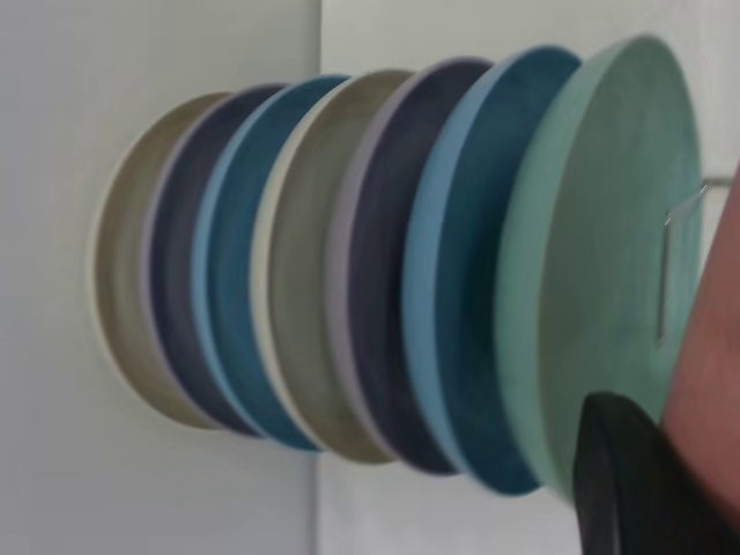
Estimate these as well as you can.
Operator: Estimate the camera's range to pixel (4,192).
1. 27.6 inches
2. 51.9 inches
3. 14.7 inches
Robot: 3.
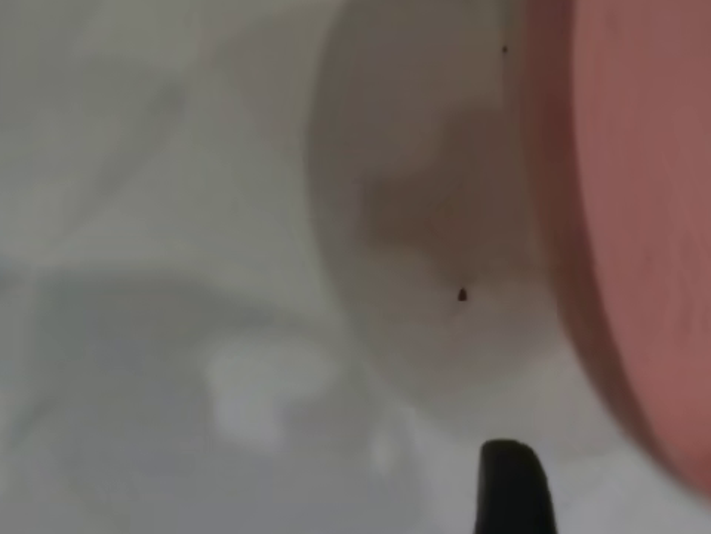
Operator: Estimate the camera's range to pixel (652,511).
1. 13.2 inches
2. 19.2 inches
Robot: 1.
